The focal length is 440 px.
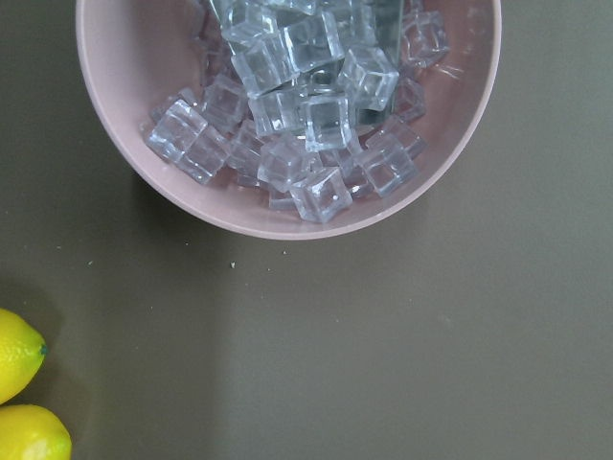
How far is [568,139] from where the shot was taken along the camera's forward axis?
31.4 centimetres

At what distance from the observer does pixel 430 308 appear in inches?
12.61

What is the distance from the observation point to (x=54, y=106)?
30.0cm

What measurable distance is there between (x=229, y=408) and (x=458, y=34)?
0.286 metres

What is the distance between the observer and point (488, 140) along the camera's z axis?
312 millimetres

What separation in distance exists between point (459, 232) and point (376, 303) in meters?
0.078

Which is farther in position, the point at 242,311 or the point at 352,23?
the point at 242,311

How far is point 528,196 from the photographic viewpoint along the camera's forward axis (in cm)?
31.6

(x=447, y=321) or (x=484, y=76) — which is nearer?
(x=484, y=76)

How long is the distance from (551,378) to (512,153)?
0.552 ft

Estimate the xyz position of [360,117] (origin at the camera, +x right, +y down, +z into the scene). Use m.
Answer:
(0.028, -0.059, 0.234)

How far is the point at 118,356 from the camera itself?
12.41 inches

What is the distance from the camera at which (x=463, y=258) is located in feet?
1.044

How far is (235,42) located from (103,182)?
0.485 feet

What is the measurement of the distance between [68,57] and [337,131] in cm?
20.4

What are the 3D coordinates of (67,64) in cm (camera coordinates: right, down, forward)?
(-16.2, -11.1, 29.8)

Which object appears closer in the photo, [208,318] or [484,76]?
[484,76]

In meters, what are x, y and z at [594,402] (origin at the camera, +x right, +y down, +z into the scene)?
(0.215, 0.131, 0.330)

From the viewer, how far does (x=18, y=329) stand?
283mm

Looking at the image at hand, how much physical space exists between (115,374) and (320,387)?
5.80 inches

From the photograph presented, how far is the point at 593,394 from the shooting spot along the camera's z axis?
0.330 meters
